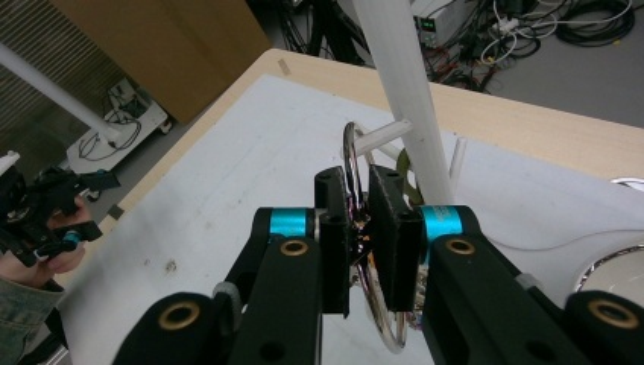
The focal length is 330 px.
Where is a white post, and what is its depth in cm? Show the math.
Pixel: (401, 84)
Endpoints: (390, 106), (430, 91)
Size in pixels = sqrt((430 - 390)**2 + (106 - 91)**2) = 43 px
Real size ~ 1.9 cm
Distance from the camera = focal length * real size / size in pixels = 330 * 1.9 / 43 = 14.6 cm
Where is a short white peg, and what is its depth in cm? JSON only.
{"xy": [385, 134], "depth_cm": 14.8}
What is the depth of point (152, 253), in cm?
47.7
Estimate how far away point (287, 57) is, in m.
0.65
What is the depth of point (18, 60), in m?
1.60
